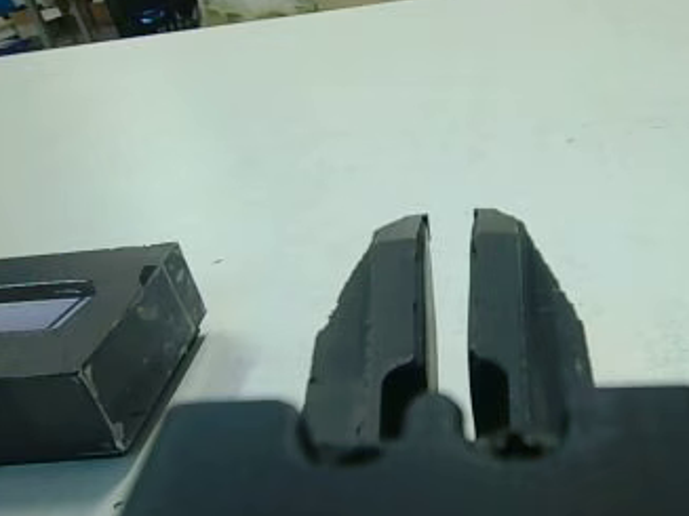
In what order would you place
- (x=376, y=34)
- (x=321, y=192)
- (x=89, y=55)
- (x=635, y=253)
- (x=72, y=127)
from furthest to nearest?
1. (x=89, y=55)
2. (x=376, y=34)
3. (x=72, y=127)
4. (x=321, y=192)
5. (x=635, y=253)

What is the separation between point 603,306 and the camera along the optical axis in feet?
0.550

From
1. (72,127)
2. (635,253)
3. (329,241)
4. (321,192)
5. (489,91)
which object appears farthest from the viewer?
(72,127)

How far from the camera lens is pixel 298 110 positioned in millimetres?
384

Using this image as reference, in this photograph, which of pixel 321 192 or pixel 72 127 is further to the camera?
pixel 72 127

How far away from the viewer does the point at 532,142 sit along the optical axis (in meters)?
0.273

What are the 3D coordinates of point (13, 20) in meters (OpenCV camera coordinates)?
(-2.184, -1.597, 4.596)

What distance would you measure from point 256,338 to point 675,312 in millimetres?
122

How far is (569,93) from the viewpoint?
316 mm

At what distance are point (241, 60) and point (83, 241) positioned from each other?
294 millimetres

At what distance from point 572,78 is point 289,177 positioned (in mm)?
169

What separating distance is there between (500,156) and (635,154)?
0.057 meters

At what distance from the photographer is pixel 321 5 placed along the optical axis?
2.707 meters

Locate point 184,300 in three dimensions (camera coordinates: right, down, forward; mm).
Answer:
(-46, 12, 196)

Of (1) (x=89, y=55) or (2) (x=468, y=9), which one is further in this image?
(1) (x=89, y=55)

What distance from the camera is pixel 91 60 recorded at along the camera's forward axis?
2.143 feet

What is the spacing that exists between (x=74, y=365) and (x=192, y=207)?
148 mm

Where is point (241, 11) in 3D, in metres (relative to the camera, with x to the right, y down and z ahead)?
(-0.398, -0.971, 2.561)

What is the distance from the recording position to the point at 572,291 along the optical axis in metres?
0.177

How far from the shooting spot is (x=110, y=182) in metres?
0.345

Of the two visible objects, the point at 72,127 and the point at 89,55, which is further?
the point at 89,55

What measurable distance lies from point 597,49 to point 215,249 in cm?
26.9

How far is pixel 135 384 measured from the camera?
171 mm
